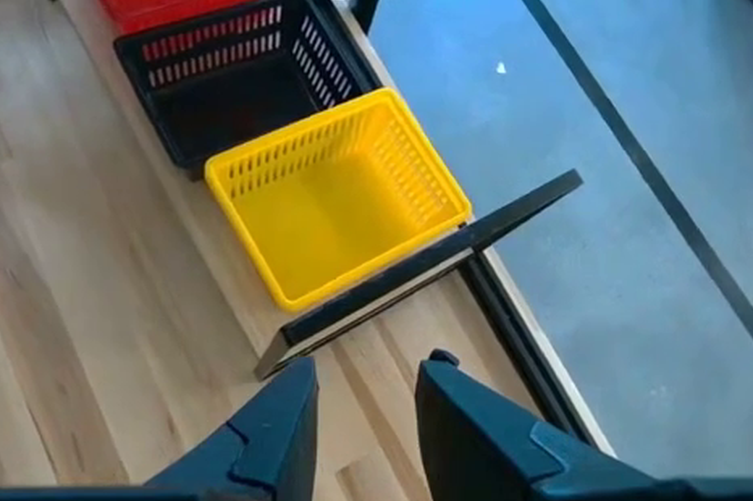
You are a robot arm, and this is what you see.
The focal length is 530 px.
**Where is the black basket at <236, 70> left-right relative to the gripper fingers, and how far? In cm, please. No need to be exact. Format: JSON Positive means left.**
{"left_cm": 9}

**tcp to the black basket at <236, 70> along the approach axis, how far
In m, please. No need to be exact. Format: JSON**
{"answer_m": 0.42}

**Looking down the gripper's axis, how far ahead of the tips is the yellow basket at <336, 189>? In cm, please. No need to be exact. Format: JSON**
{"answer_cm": 34}

